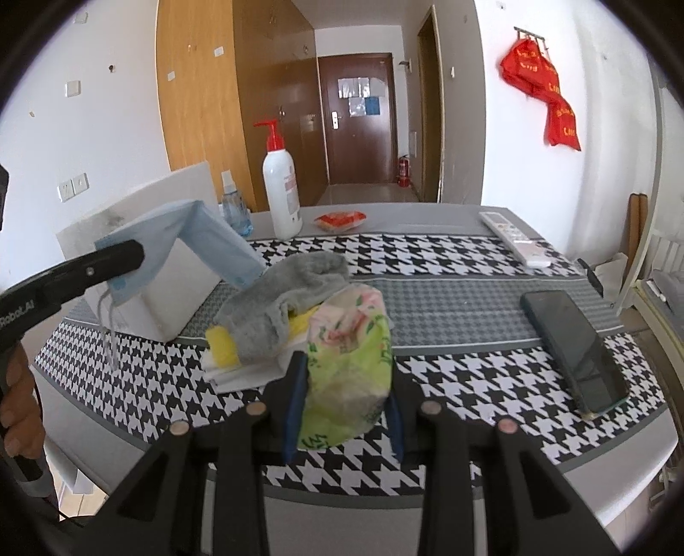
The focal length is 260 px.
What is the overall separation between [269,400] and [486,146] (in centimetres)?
140.3

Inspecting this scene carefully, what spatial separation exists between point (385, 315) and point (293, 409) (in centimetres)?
5.6

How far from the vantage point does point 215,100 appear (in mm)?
1049

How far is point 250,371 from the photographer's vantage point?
200 mm

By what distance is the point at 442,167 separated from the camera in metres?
1.80

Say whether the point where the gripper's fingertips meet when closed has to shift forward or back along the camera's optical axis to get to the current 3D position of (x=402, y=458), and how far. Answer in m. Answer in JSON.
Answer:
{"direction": "back", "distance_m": 0.064}

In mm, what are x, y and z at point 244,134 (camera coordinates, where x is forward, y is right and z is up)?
(1191, -543, 868)

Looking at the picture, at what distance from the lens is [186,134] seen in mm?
1168

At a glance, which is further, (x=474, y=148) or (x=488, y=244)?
(x=474, y=148)

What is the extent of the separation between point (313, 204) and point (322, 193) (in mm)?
602

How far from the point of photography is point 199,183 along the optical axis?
0.27 metres

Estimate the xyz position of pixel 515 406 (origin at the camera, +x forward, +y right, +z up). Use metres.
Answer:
(0.155, 0.133, -0.089)

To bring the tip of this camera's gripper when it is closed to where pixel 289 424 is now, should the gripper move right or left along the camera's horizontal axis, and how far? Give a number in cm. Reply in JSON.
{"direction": "left", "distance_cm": 1.8}

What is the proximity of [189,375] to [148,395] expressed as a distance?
0.167 feet

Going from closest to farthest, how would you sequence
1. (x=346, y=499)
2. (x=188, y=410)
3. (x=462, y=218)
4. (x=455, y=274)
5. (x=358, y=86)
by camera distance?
1. (x=346, y=499)
2. (x=188, y=410)
3. (x=455, y=274)
4. (x=462, y=218)
5. (x=358, y=86)

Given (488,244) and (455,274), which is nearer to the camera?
(455,274)

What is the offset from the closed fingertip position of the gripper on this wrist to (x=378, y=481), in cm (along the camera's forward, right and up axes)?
(0.1, 2.1, -8.2)

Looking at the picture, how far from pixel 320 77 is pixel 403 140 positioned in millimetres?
1533

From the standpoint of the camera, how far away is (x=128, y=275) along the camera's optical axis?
11.7 cm

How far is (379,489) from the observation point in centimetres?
12.6

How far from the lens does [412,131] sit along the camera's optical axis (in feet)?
9.28

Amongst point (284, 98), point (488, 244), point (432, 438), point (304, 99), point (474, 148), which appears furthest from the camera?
point (304, 99)

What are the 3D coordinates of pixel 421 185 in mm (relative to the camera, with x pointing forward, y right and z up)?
(2710, 894, 1193)

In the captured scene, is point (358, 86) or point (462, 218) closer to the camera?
point (462, 218)

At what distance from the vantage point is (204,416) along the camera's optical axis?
0.566 ft

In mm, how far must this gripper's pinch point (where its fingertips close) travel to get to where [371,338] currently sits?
31

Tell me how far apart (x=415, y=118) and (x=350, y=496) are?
3.35m
